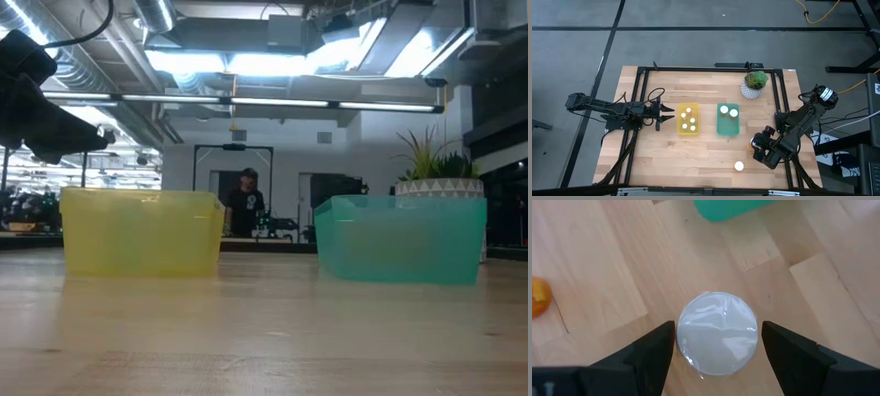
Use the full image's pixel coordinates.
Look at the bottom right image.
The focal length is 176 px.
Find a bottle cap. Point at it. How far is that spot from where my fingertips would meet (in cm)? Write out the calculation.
Where the fingertips would meet: at (722, 328), depth ≈ 10.9 cm
Bottle cap: at (717, 333), depth ≈ 9.5 cm
Forward = object depth - fingertip depth = 9.5 - 10.9 = -1.4 cm
Right of the fingertips ≈ -0.5 cm
Down from the fingertips ≈ 0.1 cm
Straight-line distance = √(forward² + right² + down²) = √((-1.4)² + (-0.5)² + 0.1²) = 1.5 cm
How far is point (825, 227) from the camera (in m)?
0.18
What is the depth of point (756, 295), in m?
0.17
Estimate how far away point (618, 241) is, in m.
0.16
